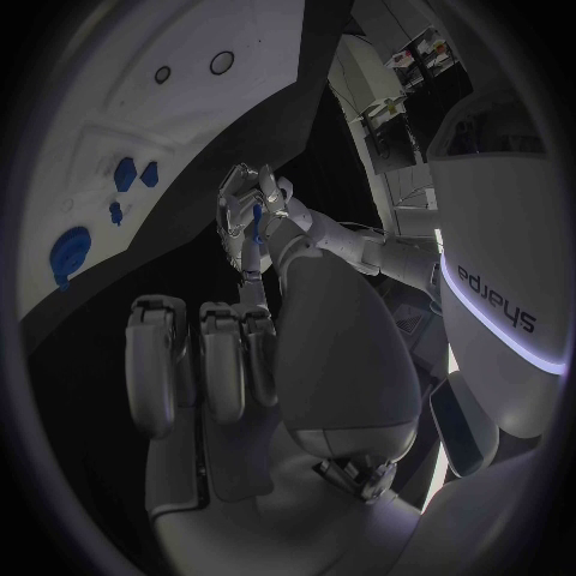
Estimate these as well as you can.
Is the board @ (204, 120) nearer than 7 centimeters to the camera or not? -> No
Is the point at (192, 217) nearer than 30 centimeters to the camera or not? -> No
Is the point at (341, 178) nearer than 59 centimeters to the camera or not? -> No
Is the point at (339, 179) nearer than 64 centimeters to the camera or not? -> No
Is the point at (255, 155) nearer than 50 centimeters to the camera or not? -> Yes
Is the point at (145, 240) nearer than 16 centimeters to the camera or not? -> No
